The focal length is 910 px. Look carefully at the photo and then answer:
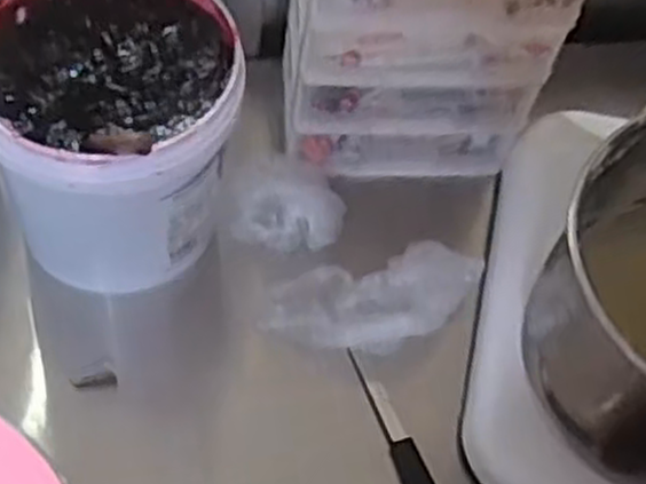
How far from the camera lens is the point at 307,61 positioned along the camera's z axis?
751mm

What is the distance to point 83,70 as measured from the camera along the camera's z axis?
68.9 cm

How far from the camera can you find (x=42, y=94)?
67.4cm

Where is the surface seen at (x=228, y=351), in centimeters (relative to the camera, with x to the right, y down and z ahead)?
(-9.7, 11.2, 92.0)

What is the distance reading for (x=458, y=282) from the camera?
0.76 meters

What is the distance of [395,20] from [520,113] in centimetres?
16.2

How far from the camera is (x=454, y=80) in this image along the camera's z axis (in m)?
0.79

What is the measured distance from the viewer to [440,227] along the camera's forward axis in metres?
0.87

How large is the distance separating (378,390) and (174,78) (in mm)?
287

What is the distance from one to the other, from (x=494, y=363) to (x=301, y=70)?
10.81 inches

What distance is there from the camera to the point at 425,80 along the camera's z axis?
0.79 metres

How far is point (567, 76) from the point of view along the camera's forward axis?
48.98 inches

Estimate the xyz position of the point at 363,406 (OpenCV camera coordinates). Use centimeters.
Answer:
(3.2, 13.2, 73.2)

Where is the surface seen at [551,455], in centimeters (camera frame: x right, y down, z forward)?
(16.7, 16.0, 69.6)

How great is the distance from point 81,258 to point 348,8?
0.31 metres

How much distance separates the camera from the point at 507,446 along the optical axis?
0.70m
